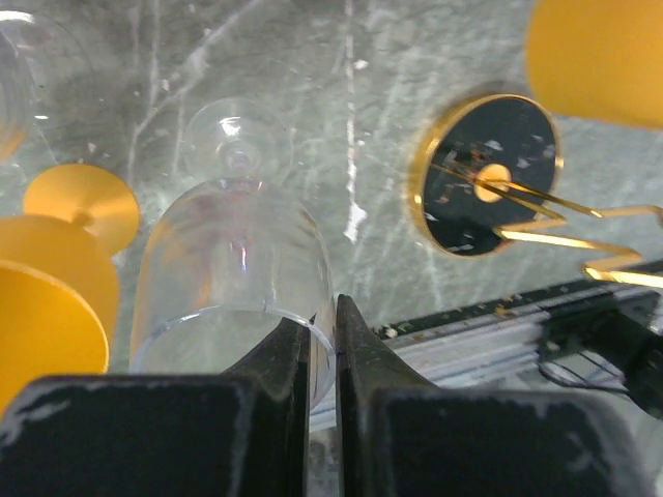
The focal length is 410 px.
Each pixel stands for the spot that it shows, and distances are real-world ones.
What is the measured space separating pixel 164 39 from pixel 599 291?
1.902 feet

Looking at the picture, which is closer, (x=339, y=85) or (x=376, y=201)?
(x=339, y=85)

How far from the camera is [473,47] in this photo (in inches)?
13.19

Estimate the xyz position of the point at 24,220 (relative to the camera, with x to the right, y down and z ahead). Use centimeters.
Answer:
(-13.6, -1.4, 17.8)

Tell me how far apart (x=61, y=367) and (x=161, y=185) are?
0.497ft

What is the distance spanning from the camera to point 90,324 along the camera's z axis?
0.208 m

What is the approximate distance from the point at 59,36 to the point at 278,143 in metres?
0.153

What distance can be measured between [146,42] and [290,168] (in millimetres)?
130

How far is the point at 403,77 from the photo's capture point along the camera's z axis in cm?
32.7

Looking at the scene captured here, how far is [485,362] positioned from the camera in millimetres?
513

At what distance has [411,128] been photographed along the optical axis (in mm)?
348

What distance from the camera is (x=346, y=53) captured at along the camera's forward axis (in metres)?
0.306

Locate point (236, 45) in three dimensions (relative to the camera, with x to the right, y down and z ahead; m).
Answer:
(-0.065, -0.144, 0.281)

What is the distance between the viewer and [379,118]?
33.6cm

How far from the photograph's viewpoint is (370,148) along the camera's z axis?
0.344 m

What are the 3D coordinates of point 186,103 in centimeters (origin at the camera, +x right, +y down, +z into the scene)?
(-10.2, -10.5, 28.6)

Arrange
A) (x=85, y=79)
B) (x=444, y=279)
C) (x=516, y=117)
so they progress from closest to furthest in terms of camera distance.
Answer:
(x=85, y=79) → (x=516, y=117) → (x=444, y=279)

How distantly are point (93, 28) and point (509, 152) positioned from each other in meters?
0.335

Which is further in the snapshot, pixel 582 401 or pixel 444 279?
pixel 444 279

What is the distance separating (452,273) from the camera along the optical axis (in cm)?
43.1

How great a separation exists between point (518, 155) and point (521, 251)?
0.408ft

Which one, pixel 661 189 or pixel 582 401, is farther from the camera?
pixel 661 189

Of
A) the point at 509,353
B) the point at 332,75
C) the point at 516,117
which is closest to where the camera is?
the point at 332,75
